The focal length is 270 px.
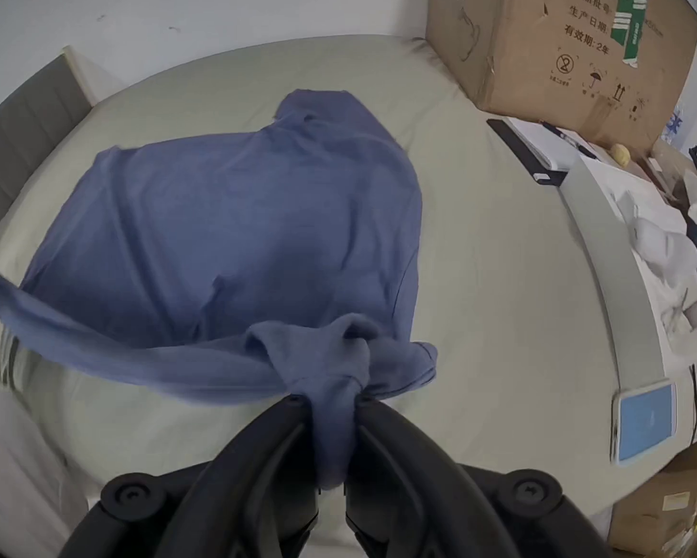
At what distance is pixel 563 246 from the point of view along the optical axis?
0.840ft

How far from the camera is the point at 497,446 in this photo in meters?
0.171

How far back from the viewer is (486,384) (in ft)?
0.638

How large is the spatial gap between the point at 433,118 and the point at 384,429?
17.37 inches

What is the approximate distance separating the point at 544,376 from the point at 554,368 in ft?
0.047

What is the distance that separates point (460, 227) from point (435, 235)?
32 millimetres

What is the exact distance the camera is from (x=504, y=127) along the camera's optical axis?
0.366 metres

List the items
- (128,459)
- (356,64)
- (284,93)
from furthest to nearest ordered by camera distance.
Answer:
(356,64) > (284,93) > (128,459)

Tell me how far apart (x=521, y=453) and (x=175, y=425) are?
11.32 inches

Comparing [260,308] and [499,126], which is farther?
[499,126]

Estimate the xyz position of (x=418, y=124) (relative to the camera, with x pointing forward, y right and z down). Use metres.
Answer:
(0.360, 0.109, -0.232)

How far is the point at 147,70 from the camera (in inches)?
27.48

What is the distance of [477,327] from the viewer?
0.217 metres

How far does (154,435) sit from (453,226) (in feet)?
1.143

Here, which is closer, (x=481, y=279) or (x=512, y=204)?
(x=481, y=279)

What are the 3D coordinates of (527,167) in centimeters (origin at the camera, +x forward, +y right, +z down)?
(31.6, 25.9, -15.6)

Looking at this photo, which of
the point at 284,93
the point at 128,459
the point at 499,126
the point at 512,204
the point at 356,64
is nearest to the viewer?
the point at 128,459

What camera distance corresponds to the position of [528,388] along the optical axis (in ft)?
0.624

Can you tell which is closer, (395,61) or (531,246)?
(531,246)

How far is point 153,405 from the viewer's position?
183mm

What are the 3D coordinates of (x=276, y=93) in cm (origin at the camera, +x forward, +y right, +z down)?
(42.8, -13.4, -35.5)

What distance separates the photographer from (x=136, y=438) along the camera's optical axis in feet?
0.542

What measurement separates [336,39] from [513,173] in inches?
29.78
